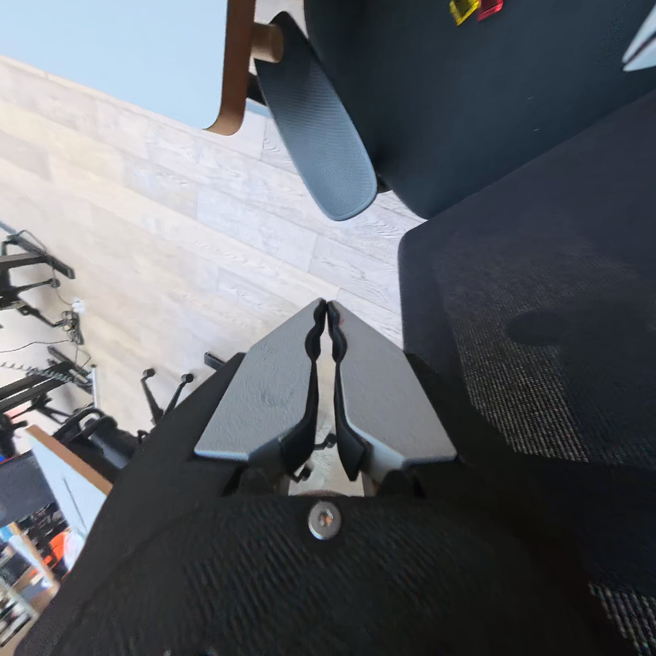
depth from camera for pixel (x=70, y=430)
Roughly is fine. Write numbers in words. Answer: One hundred forty-five centimetres.
Give an estimate of the distance between pixel (x=173, y=463) and pixel (x=168, y=50). Roughly is fine. Write numbers in words. Answer: Thirty-four centimetres.
depth of pixel (x=123, y=133)
Roughly is fine. Write numbers in words. Answer: One hundred twenty-four centimetres.
Camera-wise, pixel (x=168, y=50) or pixel (x=173, y=463), which is closer? Answer: Pixel (x=173, y=463).
Hey, which is nearer the camera, pixel (x=525, y=315) or pixel (x=414, y=83)? Answer: Pixel (x=525, y=315).
Work out how far pixel (x=525, y=315) is from pixel (x=123, y=133). Roughly is fine. Write numbers in words. Answer: One hundred seventy-three centimetres.
How far from pixel (x=87, y=202) is pixel (x=70, y=430)? Roughly is fine. Write numbers in words. Answer: One hundred twenty-four centimetres.
depth from camera for pixel (x=87, y=202)
Roughly is fine. Write numbers in words. Answer: One hundred fifty-three centimetres.
